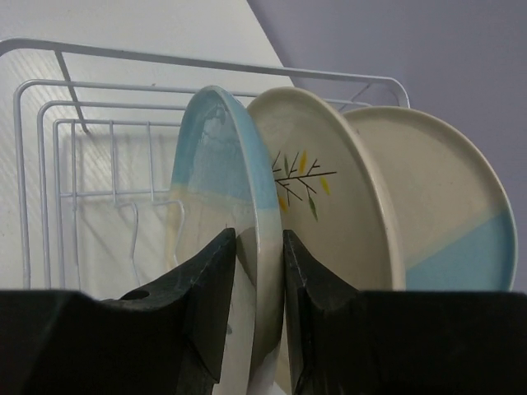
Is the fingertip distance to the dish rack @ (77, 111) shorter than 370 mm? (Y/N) Y.
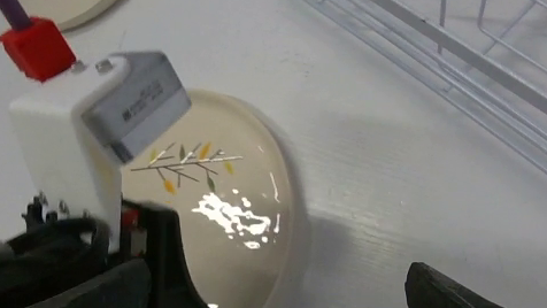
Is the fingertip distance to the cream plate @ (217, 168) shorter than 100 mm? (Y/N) N.
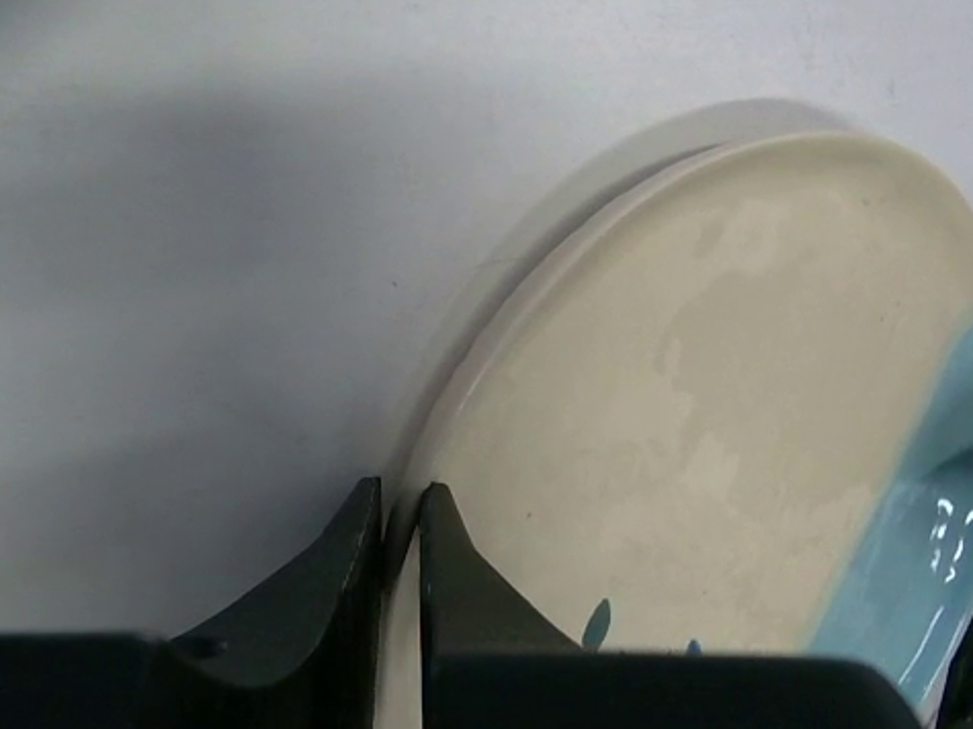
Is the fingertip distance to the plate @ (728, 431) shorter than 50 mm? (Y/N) N.
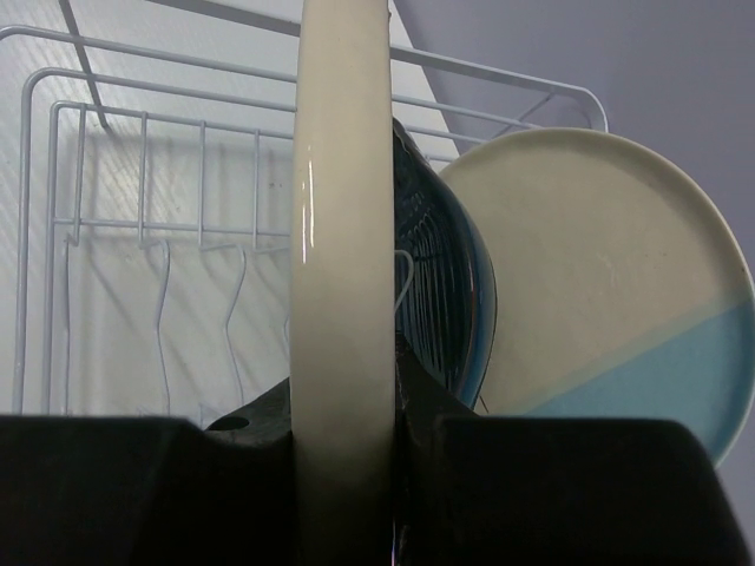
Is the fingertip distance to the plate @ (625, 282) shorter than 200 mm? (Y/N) Y.
